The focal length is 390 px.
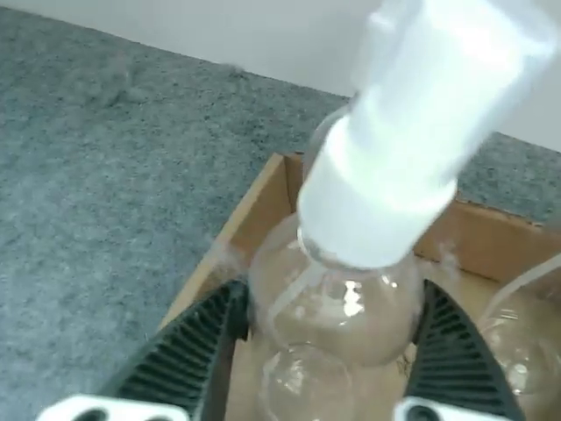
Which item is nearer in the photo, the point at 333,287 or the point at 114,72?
the point at 333,287

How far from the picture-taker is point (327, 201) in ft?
0.22

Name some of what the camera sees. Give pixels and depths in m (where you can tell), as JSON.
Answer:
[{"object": "clear bottle", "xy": [342, 317]}, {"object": "cardboard box", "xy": [264, 206], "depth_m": 0.178}]

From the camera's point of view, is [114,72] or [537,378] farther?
[114,72]

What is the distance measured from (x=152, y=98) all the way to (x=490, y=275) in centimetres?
23.9

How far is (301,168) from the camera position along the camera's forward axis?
18.6 centimetres

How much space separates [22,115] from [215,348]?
257 millimetres

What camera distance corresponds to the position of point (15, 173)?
23.0 cm

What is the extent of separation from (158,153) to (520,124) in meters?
0.23

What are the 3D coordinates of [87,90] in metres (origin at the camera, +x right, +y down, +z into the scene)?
(-0.145, -0.085, 0.283)

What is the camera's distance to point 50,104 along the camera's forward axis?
272mm

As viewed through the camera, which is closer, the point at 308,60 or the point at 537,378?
the point at 537,378

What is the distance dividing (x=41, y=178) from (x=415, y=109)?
0.24 meters

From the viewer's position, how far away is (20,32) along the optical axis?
0.34 metres

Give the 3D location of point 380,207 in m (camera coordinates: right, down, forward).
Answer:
(0.014, -0.001, 0.061)

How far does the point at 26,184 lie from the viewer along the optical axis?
224 mm

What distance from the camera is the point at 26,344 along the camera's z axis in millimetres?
167

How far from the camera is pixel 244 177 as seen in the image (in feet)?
0.77
